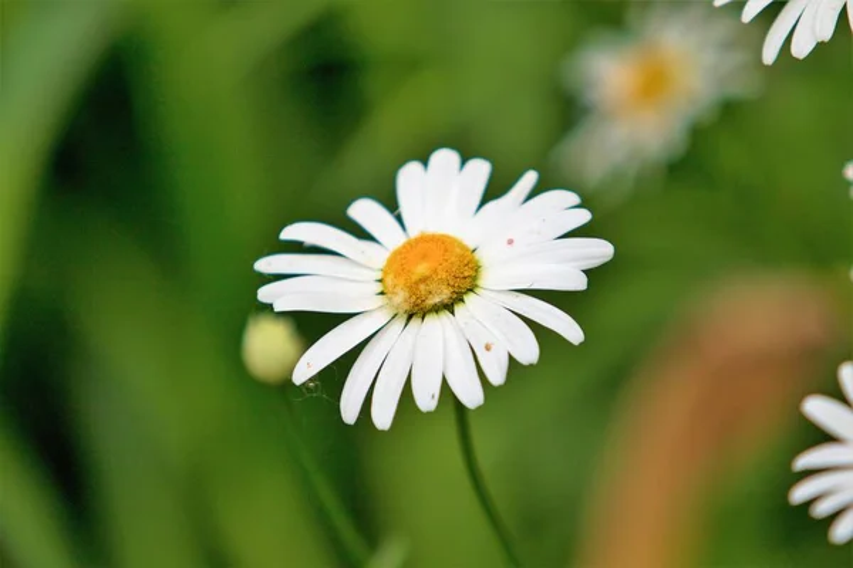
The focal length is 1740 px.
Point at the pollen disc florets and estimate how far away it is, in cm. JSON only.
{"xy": [428, 273], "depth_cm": 21.8}
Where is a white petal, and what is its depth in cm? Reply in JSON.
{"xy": [316, 266], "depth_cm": 22.6}
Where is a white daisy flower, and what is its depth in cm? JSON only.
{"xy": [437, 283], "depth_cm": 21.7}
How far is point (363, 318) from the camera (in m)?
0.218
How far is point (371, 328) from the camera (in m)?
0.216
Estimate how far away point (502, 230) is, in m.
0.222
